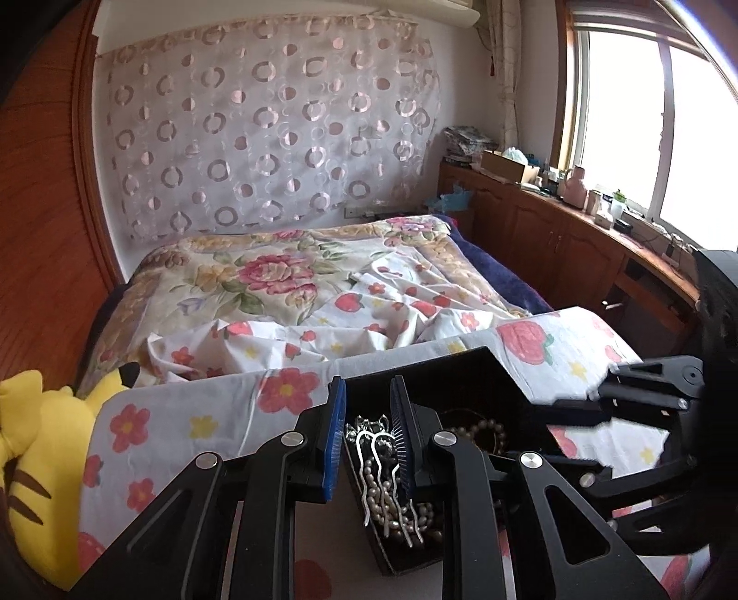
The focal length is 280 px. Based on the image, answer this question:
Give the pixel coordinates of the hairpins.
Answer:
(378, 466)

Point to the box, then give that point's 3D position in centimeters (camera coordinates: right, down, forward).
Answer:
[485, 364], at (9.2, 4.0, 20.8)

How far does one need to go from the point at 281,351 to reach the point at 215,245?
75.6cm

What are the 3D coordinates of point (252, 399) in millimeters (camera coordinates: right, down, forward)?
(-101, 75, 227)

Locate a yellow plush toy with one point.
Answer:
(41, 461)

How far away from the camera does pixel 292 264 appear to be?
0.972 meters

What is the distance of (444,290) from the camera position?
83.2 centimetres

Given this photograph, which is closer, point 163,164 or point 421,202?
point 163,164

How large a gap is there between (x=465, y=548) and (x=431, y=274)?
0.927m

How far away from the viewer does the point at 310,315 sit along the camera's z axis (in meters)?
0.742

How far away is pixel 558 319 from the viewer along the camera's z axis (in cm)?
33.6

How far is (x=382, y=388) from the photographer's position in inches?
7.54

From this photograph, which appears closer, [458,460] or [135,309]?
[458,460]

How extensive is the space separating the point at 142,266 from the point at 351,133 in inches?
57.93

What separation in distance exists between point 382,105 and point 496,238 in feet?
3.803

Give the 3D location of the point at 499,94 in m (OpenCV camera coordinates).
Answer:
(0.949, -1.588, 1.433)

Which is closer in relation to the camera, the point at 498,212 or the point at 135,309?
the point at 135,309

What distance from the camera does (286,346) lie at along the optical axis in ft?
1.848

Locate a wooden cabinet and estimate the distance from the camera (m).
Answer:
(553,230), 1.195 m

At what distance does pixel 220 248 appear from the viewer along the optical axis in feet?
3.351

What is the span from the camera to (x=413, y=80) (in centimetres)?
144.5
